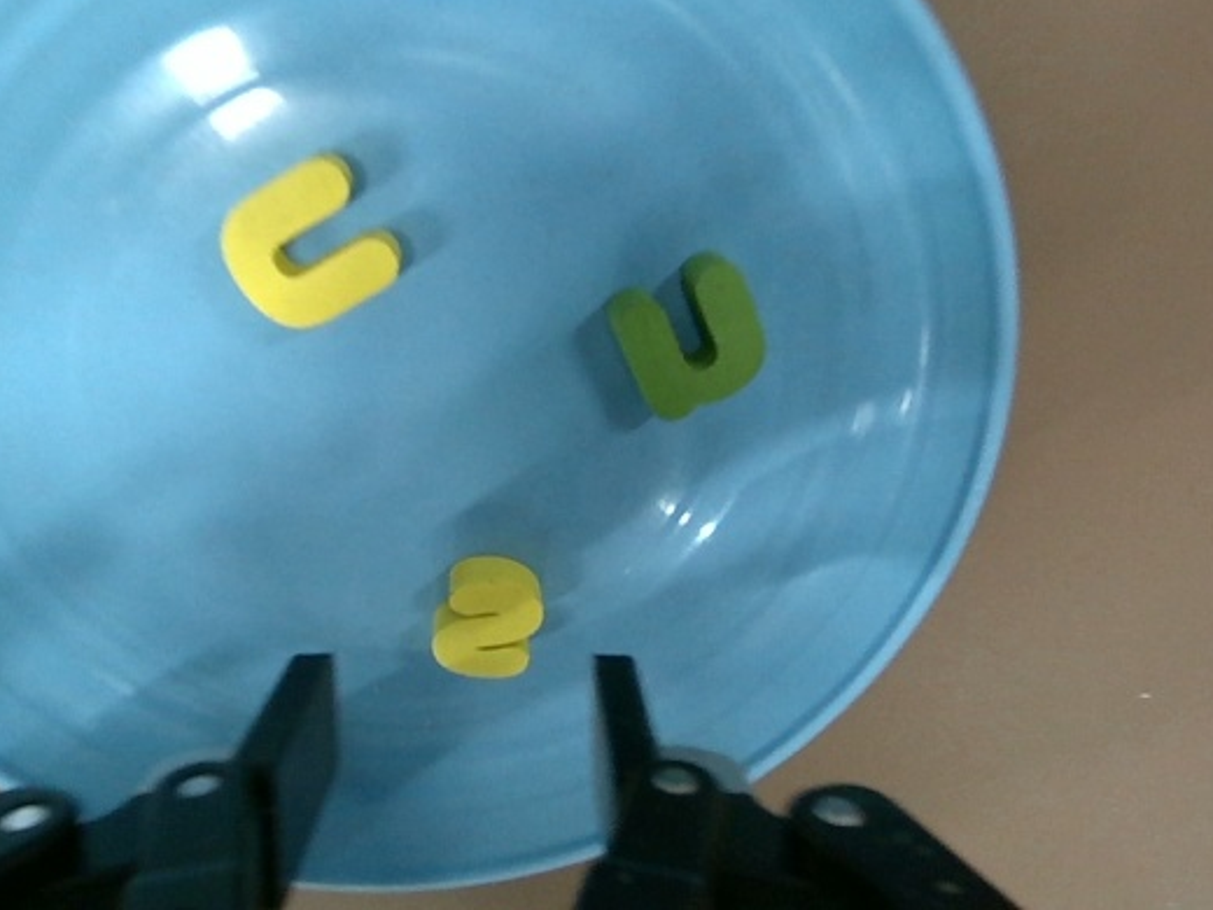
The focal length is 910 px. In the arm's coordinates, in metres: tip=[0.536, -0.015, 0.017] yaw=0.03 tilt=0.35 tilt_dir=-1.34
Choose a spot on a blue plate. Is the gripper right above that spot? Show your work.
Blue plate: pixel (45, 491)
Spot straight below the gripper: (460, 659)
Error right in the picture ~ -0.070 m
Error up in the picture ~ 0.041 m
Picture right, in the arm's axes = (cos(yaw), sin(yaw)) = (cos(0.03), sin(0.03)) = (1.000, 0.030)
Picture up, in the arm's axes = (-sin(yaw), cos(yaw)) = (-0.030, 1.000)
Move = error right * picture right + error up * picture up = -0.070 * (1.000, 0.030) + 0.041 * (-0.030, 1.000) = (-0.071, 0.039) m
Target = tip + move = (0.536, -0.015) + (-0.071, 0.039) = (0.465, 0.024) m
Length of the move = sqrt((-0.071)**2 + 0.039**2) = 0.081 m
Lined up (within 0.02 m)? 0.081 >= 0.02, so no
